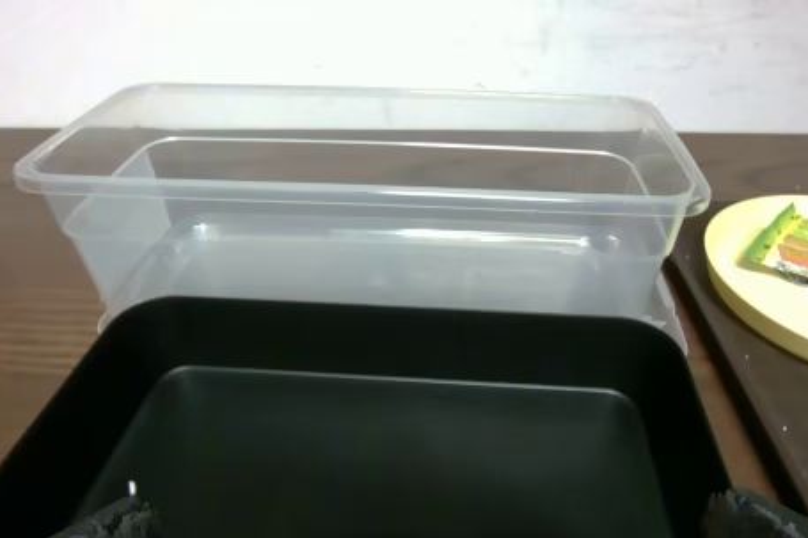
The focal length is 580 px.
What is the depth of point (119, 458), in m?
0.262
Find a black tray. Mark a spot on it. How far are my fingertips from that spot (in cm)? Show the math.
Where the fingertips would meet: at (422, 524), depth: about 9.5 cm
Black tray: at (421, 473), depth: about 25.5 cm
Ahead = object depth - fingertip depth = 25.5 - 9.5 = 16.0 cm
Right of the fingertips: about -0.2 cm
Down from the fingertips: about 3.4 cm
Straight-line distance = sqrt(ahead^2 + right^2 + down^2) = sqrt(16.0^2 + (-0.2)^2 + 3.4^2) = 16.4 cm
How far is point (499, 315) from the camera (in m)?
0.278
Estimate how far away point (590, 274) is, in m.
0.270
